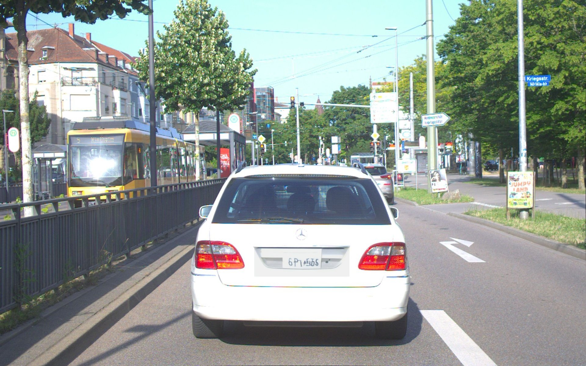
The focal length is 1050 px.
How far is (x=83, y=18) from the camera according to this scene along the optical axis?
1224 centimetres

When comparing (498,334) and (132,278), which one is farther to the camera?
(132,278)

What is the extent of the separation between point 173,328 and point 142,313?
3.08 feet

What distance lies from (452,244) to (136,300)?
31.6 ft

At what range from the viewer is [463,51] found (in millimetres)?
62203

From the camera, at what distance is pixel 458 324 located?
9.82 meters

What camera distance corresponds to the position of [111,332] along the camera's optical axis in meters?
9.11

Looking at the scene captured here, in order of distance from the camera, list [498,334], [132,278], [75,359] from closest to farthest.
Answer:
[75,359]
[498,334]
[132,278]

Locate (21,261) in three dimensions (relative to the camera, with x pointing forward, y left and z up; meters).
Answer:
(8.76, 2.26, -0.69)

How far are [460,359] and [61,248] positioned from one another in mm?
4202

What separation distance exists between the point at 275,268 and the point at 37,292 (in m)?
2.68

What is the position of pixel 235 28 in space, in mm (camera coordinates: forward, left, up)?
(29612, 1564, 4247)

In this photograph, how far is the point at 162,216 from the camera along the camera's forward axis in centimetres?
1721

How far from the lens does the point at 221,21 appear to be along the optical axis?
29348 mm

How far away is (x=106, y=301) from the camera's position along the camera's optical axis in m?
10.4

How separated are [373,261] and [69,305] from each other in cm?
358

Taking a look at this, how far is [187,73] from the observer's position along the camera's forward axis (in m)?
29.1

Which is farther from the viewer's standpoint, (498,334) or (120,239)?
(120,239)

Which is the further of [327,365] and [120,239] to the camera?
[120,239]

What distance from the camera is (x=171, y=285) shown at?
12.8 m

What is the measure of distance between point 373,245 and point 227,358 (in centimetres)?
146

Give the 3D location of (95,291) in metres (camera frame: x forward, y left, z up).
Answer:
(10.92, 2.04, -1.17)

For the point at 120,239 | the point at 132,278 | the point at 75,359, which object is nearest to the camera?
the point at 75,359
